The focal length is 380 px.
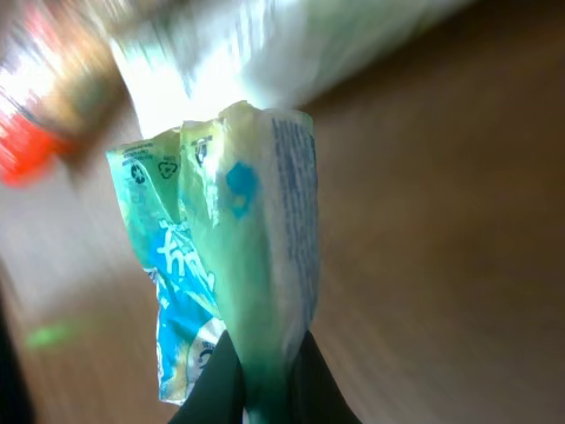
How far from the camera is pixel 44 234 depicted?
0.856 ft

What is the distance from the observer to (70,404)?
264mm

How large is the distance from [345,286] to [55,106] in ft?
0.614

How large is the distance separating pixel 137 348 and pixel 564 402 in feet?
0.627

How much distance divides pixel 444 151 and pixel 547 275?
0.044m

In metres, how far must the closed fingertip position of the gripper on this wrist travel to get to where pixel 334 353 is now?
0.058

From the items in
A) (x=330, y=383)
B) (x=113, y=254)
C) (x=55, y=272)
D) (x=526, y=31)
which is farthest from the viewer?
(x=55, y=272)

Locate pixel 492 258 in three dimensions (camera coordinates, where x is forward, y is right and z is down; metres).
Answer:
(0.113, 0.061, 0.013)

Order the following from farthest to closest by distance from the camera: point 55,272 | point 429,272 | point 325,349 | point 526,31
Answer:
1. point 55,272
2. point 325,349
3. point 429,272
4. point 526,31

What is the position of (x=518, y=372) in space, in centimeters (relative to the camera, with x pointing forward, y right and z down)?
(11.2, 6.8, 4.6)

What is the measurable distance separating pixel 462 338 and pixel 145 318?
0.156m

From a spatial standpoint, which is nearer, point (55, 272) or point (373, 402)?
point (373, 402)

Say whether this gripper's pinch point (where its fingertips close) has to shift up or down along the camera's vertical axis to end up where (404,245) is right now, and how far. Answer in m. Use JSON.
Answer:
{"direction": "up", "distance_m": 0.024}

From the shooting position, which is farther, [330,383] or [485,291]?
[485,291]

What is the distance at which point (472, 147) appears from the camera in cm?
11.3

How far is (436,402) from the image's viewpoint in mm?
125

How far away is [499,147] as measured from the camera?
4.28 inches

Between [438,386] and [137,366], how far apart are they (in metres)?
0.162

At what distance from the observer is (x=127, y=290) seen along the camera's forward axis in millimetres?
210

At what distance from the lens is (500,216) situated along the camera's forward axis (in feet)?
0.362

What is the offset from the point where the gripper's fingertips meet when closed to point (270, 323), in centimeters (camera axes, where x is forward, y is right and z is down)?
(-2.2, 0.2, -1.3)

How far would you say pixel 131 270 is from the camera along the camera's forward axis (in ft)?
0.677

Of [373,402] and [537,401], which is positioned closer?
[537,401]

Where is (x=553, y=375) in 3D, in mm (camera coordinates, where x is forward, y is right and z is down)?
(108, 74, 45)

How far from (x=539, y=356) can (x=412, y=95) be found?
0.083m

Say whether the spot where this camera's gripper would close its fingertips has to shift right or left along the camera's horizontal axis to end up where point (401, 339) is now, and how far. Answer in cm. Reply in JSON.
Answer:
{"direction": "right", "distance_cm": 4.4}

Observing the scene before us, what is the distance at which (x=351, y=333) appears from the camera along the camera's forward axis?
0.458ft
